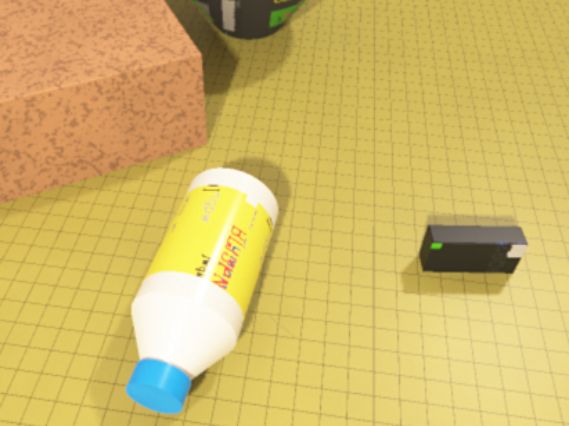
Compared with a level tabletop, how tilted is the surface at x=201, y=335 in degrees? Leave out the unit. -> 52
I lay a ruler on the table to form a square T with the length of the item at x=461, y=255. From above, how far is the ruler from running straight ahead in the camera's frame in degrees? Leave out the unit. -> 1
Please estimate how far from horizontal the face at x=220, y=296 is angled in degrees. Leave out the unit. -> 40
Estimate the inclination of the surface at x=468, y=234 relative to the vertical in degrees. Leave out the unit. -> 90
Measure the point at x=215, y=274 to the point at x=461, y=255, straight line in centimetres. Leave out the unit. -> 16.3
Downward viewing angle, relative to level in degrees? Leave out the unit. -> 48
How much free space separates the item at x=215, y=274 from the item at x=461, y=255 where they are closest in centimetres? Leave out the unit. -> 9.6
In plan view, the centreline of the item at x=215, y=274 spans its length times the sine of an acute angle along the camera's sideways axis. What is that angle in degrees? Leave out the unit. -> 10
